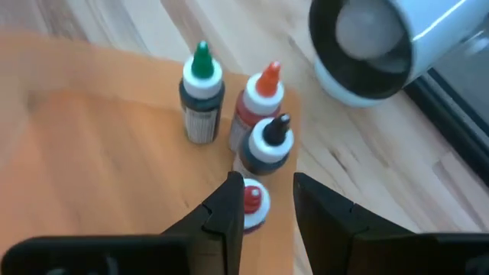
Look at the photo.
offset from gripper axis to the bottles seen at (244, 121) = left by 0.4 in, up by 0.1 in
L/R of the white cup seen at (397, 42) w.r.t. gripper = right
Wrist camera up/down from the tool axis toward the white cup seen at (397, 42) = up
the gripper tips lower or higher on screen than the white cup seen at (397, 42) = lower
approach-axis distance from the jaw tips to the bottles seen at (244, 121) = 3.3 in
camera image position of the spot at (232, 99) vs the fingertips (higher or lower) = higher
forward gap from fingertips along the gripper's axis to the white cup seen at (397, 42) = 4.5 in
